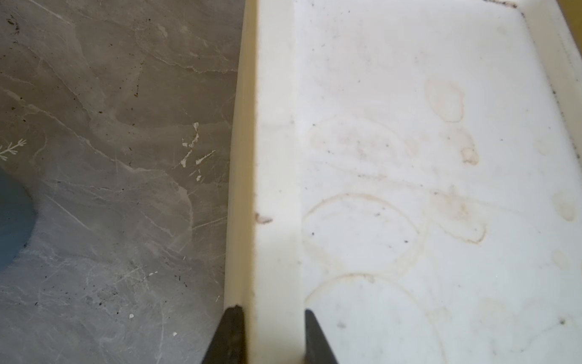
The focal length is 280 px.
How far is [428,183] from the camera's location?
13.7 centimetres

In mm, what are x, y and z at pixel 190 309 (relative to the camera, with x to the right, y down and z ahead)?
(-112, 131, 313)

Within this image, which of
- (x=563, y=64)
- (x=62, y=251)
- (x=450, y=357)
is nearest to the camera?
(x=450, y=357)

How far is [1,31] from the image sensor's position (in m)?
0.324

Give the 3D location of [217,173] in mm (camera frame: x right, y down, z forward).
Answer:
(-95, -12, 356)

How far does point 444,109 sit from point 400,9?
0.059 meters

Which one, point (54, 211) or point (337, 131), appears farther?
point (54, 211)

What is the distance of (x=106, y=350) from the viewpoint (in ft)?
0.930

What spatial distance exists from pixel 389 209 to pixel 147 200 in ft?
0.954

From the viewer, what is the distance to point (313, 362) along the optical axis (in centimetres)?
7.5

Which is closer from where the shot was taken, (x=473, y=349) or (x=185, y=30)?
(x=473, y=349)

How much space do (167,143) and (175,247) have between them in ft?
0.402

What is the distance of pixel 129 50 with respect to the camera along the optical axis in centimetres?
36.4

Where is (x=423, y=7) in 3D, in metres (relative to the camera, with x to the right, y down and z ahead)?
(0.076, -0.095, 0.167)

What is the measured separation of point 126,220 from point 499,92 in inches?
13.76

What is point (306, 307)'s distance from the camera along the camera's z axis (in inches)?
4.36

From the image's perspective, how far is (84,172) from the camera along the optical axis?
0.313 metres

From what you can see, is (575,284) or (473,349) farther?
(575,284)

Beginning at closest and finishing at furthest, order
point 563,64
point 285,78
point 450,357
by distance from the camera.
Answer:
1. point 285,78
2. point 450,357
3. point 563,64

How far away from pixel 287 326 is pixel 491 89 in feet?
0.533

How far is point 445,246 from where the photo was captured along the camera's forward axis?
132 millimetres

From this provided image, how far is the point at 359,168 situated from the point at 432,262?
0.154 ft

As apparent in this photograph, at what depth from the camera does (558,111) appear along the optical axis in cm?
17.3
